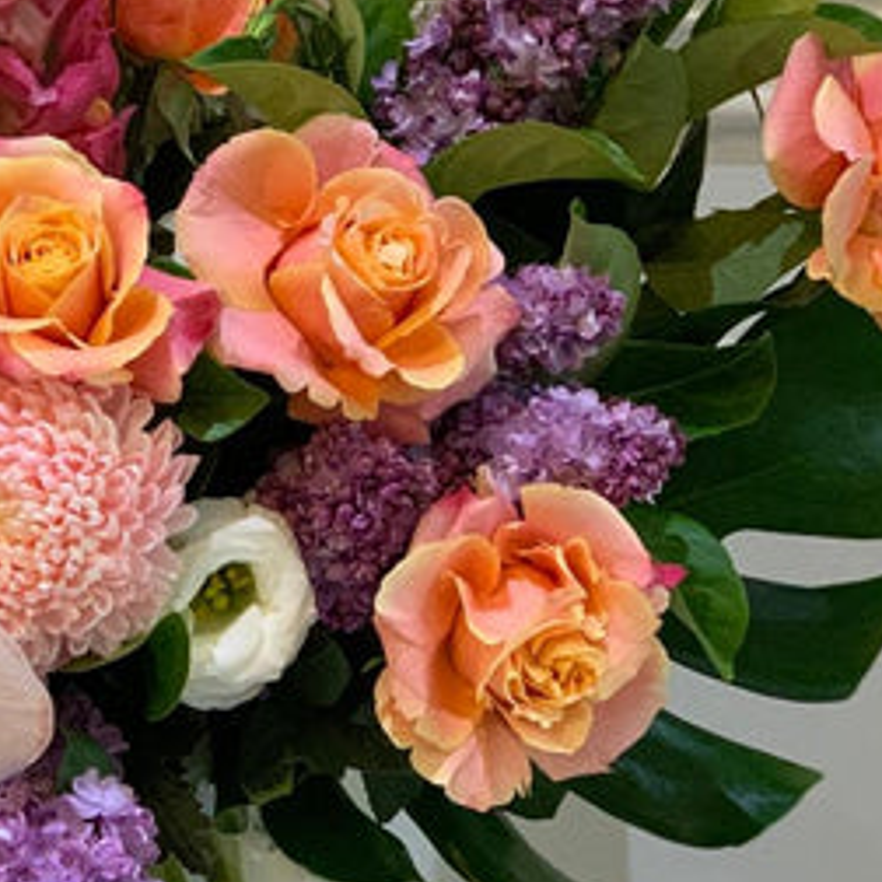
distance from camera to the peach rose at pixel (519, 642):
1.2 m
range to point (869, 358):
1.4 m
the purple lilac sprig at pixel (561, 5) distance to camera:
1.3 m
point (803, 362) camera distance:
1.4 m
point (474, 85) range from camera:
1.3 m
range to point (453, 320):
1.2 m
the peach rose at pixel (519, 642) distance from point (453, 320):
0.1 m
